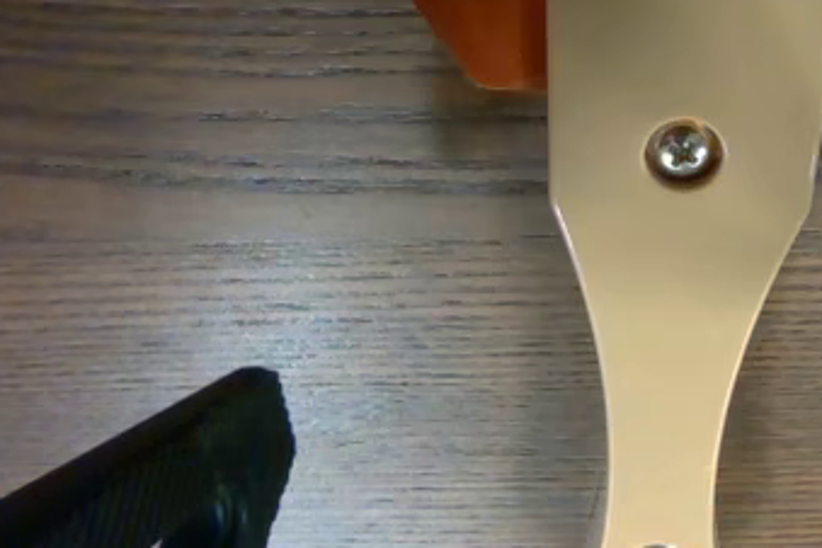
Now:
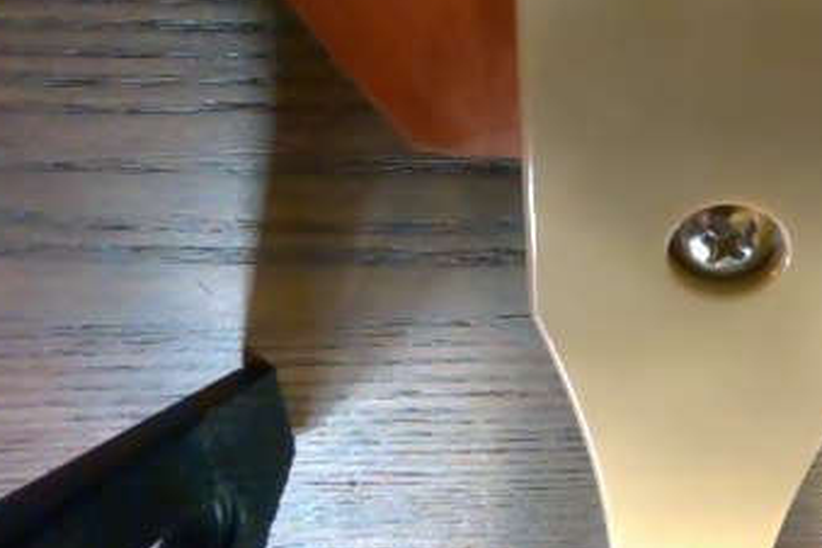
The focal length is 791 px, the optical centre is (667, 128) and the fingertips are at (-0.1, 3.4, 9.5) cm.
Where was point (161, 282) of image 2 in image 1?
[276, 208]
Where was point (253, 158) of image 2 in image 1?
[355, 110]
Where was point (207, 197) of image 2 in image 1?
[316, 140]
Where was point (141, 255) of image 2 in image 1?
[264, 186]
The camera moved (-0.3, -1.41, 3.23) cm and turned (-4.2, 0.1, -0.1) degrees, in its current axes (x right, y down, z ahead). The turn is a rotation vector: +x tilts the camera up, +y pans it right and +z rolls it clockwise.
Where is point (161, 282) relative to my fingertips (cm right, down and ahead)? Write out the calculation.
Same point in image 1: (276, 208)
Lens distortion: small
With the camera's turn undone = (276, 208) rotated by (4.2, -0.1, 0.1) degrees = (276, 149)
Parallax in y = 149 − 282 = -133 px
Pixels from centre = 149 − 128 = 21 px
Depth = (focal length × move down − pixels from centre × move ahead) ÷ parallax = (791 × (-1.41) − 21 × 3.23) ÷ (-133) = (-1115.31 − 67.83) ÷ (-133) = -1183.14 ÷ (-133) = 8.9 cm
Right of the camera = (x − centre x) × depth ÷ focal length = (161 − 667) × 8.9 ÷ 791 = -5.7 cm
Down from the camera = (y − centre y) × depth ÷ focal length = (282 − 128) × 8.9 ÷ 791 = 1.7 cm
From the fingertips = (right, down, depth) − fingertips = (-5.7, 1.7, 8.9) − (-0.1, 3.4, 9.5) = (-5.6, -1.7, -0.6) cm
If I closed now, would that point be between the fingertips? no
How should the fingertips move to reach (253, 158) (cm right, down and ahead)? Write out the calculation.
Same point in image 1: (355, 110)
Lens distortion: small
With the camera's turn undone = (355, 110) rotated by (4.2, -0.1, 0.1) degrees = (352, 51)
Parallax in y = 51 − 158 = -107 px
Pixels from centre = 51 − 128 = -77 px
Depth = (focal length × move down − pixels from centre × move ahead) ÷ parallax = (791 × (-1.41) − (-77) × 3.23) ÷ (-107) = (-1115.31 − (-248.71)) ÷ (-107) = -866.6 ÷ (-107) = 8.1 cm
Right of the camera = (x − centre x) × depth ÷ focal length = (253 − 667) × 8.1 ÷ 791 = -4.2 cm
Down from the camera = (y − centre y) × depth ÷ focal length = (158 − 128) × 8.1 ÷ 791 = 0.3 cm
From the fingertips = (right, down, depth) − fingertips = (-4.2, 0.3, 8.1) − (-0.1, 3.4, 9.5) = (-4.1, -3.1, -1.4) cm
If I closed now, would that point be between the fingertips? no
